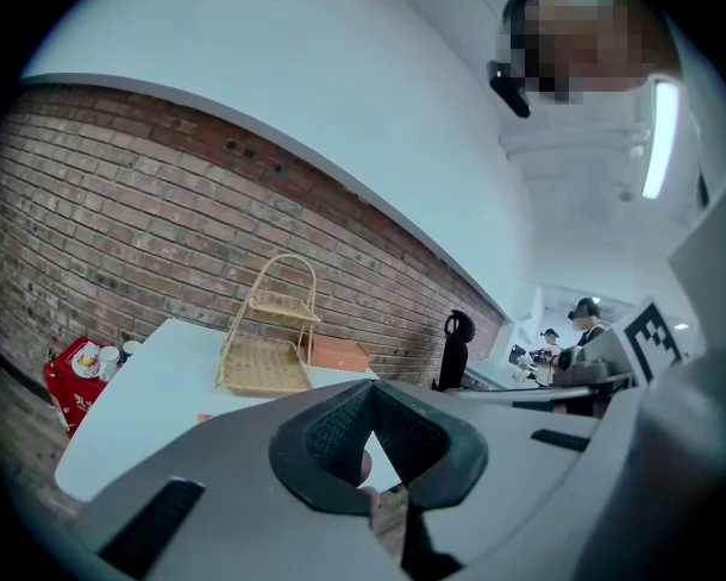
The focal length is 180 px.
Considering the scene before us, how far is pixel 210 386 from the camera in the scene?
0.303m

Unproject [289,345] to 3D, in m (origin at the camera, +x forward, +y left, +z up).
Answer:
(0.585, 0.256, -0.192)

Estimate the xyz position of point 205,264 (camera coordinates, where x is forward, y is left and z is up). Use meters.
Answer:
(0.490, 0.529, 0.089)

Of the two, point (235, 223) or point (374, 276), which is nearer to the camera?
point (235, 223)

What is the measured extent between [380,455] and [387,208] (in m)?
0.813

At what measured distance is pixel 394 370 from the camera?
108.9cm

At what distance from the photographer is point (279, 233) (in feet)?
1.979

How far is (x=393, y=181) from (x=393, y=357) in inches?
37.19

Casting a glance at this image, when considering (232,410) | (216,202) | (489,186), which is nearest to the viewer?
(232,410)

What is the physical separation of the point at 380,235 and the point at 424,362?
994mm

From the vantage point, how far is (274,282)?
0.628 metres

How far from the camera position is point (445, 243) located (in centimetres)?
88.6

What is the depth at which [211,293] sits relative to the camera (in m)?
0.515

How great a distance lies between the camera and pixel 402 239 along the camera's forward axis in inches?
35.68

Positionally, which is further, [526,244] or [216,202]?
[526,244]

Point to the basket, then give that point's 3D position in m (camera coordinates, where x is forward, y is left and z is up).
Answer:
(269,338), at (0.550, 0.313, -0.160)

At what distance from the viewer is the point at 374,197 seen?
2.136 feet

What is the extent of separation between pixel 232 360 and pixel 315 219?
1.818 ft
